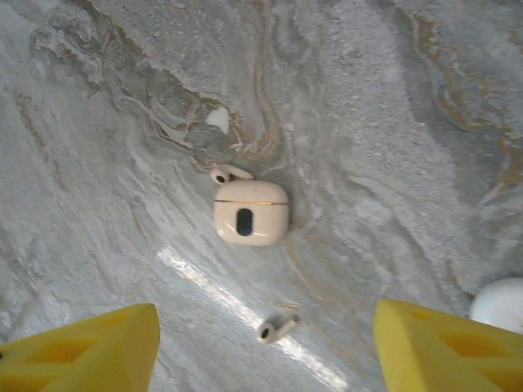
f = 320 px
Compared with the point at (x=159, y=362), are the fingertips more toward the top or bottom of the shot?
The fingertips are closer to the top edge than the point at (x=159, y=362).

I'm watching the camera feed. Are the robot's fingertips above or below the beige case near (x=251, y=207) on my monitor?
In the image, the robot's fingertips are below the beige case near (x=251, y=207).

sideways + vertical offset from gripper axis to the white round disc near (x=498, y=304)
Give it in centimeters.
Go 13.2 cm right and 5.8 cm down.

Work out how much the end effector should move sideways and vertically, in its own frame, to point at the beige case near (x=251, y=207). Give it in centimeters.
Move the gripper 0.8 cm left and 2.7 cm down.

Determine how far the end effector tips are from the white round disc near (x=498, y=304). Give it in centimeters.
Close to 15.8 cm.

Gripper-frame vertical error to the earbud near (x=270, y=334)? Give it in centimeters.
The TCP, moving up or down in the end effector's frame to center on the earbud near (x=270, y=334), needs to go 10.7 cm down.

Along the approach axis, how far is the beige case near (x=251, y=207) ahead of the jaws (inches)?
It's 4.8 in.

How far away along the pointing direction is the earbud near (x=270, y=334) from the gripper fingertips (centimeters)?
8.8 cm or so.

